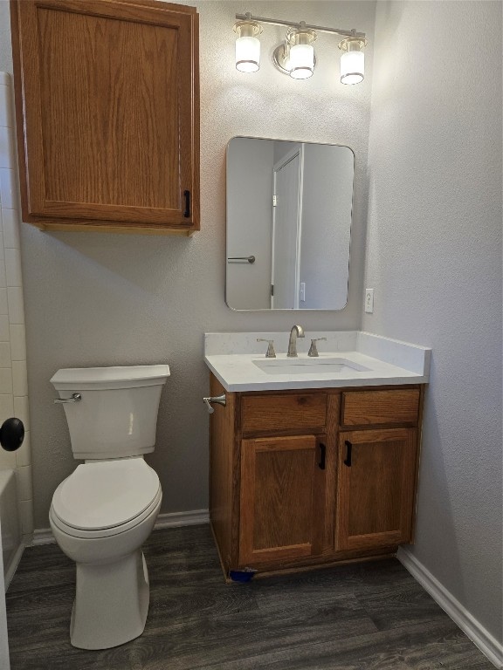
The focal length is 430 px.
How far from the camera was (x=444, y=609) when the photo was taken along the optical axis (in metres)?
1.58

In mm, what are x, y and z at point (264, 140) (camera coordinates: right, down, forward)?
(58, -899, 1983)

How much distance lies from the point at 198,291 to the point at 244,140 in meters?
0.72

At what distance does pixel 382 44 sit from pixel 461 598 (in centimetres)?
233

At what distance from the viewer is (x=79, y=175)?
5.06 feet

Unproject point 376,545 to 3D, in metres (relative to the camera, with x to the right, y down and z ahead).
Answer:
(0.51, 0.85, 1.74)

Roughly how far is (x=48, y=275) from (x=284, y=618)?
5.37ft

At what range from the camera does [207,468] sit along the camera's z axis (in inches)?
84.1

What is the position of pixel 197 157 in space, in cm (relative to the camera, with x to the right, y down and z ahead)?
(-20, -67, 163)

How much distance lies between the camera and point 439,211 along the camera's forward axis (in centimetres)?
160

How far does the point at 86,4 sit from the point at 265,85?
0.80 metres

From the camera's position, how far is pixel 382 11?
1967mm

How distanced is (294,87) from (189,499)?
2033 millimetres

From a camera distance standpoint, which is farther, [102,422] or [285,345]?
[285,345]

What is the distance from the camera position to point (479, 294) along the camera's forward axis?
1.41 m

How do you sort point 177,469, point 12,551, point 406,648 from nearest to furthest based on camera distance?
point 406,648 → point 12,551 → point 177,469

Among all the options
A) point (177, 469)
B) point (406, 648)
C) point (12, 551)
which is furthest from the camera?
point (177, 469)

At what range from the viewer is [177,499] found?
2.11 m

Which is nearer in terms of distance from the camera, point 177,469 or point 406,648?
point 406,648

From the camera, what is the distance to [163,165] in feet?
5.29

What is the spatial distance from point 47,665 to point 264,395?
108cm

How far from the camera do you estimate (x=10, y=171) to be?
173 cm

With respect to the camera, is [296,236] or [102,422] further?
[296,236]
